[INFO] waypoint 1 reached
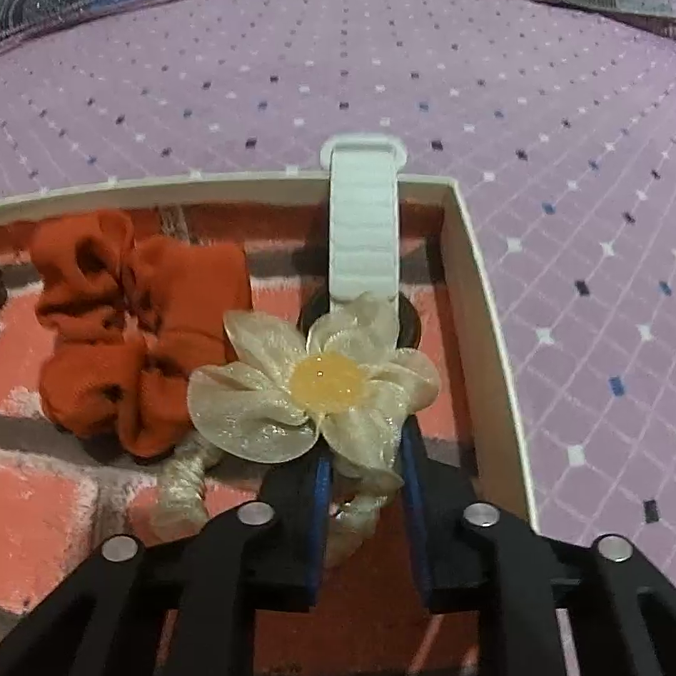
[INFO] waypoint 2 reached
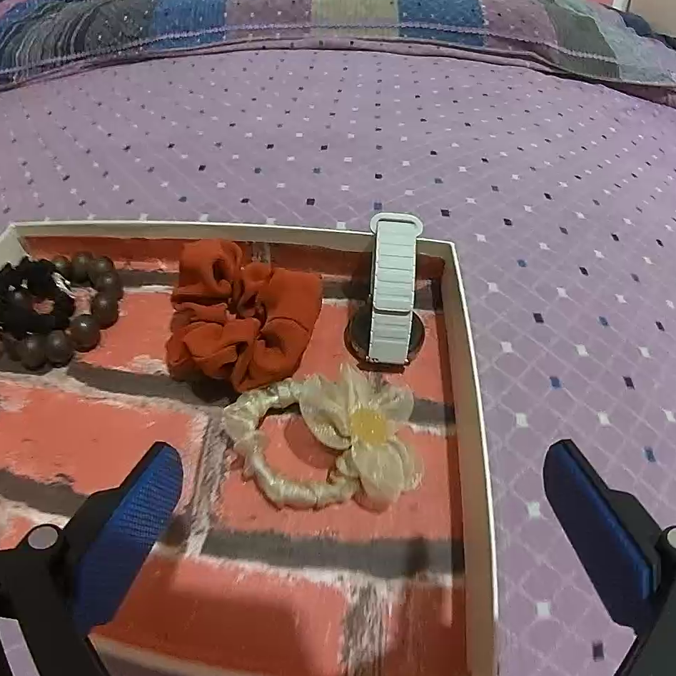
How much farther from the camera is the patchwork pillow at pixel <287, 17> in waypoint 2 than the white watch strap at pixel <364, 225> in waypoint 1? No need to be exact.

543 mm

